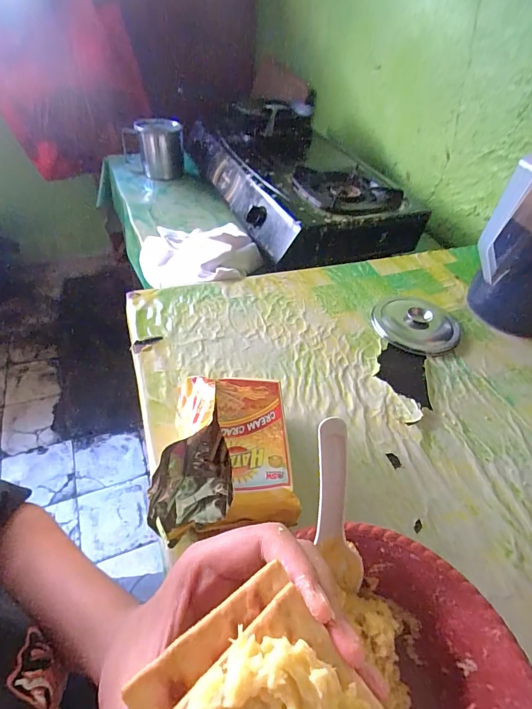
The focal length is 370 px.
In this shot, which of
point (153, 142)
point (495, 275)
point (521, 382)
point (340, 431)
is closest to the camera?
point (340, 431)

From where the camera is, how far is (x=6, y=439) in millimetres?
1200

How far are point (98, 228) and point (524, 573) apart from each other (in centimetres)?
161.3

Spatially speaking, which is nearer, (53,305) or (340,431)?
(340,431)

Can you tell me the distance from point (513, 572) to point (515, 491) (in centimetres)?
8.9

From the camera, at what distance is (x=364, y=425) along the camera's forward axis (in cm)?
44.8

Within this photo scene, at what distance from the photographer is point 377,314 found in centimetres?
60.4

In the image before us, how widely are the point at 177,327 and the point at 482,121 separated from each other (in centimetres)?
81.3

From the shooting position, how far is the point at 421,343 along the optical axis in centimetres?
56.1

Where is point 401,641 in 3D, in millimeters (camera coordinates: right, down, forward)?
(110, 234, 304)

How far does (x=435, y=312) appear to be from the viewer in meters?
0.615

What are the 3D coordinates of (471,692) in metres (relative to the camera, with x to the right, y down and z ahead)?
(0.145, 0.239, 0.263)

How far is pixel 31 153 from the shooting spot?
1.306 metres

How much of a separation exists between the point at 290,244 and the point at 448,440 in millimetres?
458

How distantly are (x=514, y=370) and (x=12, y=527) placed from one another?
24.35 inches

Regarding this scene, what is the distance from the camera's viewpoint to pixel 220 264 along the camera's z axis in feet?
2.124

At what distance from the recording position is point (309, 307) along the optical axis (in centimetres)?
60.0

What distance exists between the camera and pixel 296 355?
1.714 ft

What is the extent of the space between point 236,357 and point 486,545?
348mm

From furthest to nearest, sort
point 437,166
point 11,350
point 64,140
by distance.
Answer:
1. point 11,350
2. point 64,140
3. point 437,166

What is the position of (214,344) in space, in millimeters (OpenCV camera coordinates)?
(-73, -13, 525)

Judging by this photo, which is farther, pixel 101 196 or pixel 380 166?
pixel 101 196

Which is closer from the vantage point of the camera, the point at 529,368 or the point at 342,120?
the point at 529,368
